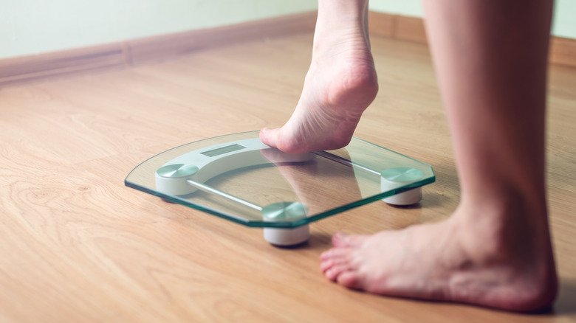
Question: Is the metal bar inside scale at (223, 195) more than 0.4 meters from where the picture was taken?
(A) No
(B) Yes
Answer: B

